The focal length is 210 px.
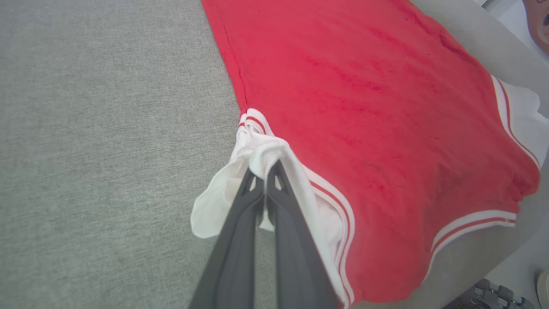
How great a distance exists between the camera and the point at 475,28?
14.96 inches

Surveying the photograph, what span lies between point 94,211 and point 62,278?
0.135ft

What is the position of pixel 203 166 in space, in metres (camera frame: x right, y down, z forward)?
(-0.052, 0.014, 0.156)

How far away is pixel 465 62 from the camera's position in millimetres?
283

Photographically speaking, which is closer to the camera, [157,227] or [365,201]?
[157,227]

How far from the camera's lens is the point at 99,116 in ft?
0.510

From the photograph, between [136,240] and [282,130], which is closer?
[136,240]

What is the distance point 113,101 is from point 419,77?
32.2cm

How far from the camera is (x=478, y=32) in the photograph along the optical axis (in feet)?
1.222

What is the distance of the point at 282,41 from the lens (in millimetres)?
229

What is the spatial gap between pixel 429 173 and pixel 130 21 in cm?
32.7

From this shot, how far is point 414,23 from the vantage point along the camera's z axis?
1.006 feet

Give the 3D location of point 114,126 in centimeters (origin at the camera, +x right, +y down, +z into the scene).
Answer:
(-12.0, -1.6, 15.4)

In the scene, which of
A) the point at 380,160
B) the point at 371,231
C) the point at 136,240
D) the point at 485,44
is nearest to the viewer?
the point at 136,240

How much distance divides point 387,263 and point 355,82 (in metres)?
0.172

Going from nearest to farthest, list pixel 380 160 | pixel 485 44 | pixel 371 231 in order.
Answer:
pixel 371 231 → pixel 380 160 → pixel 485 44

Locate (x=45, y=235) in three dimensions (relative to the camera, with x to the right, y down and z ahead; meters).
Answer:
(-0.141, 0.054, 0.120)

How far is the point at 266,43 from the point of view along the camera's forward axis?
0.223 m

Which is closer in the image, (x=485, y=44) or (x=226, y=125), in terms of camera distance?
(x=226, y=125)

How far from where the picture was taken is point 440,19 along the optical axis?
347mm

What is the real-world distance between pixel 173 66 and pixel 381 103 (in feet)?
0.683

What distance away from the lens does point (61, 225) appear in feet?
0.408

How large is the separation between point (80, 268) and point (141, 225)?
0.133 ft
